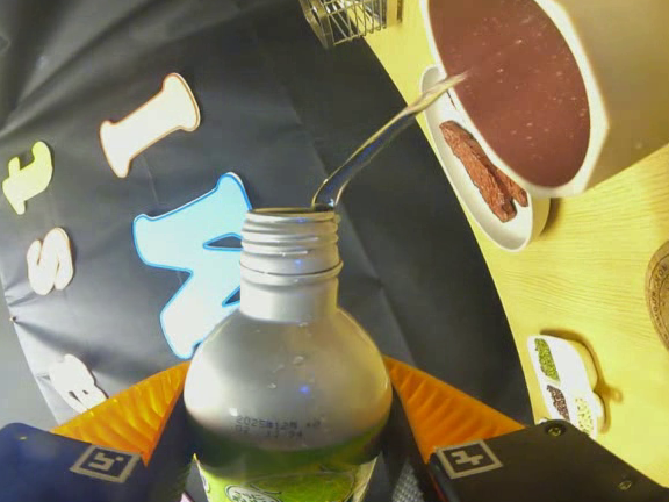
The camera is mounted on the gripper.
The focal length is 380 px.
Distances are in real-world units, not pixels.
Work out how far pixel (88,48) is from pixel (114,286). Close to 70.4 centimetres.
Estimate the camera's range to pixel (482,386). That's 57.4 centimetres.
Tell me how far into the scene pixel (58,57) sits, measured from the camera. I'd estimate 68.4 centimetres.
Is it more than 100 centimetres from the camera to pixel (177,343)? nope
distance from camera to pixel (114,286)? Estimated at 73.6 centimetres.
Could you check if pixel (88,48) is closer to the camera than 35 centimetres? nope
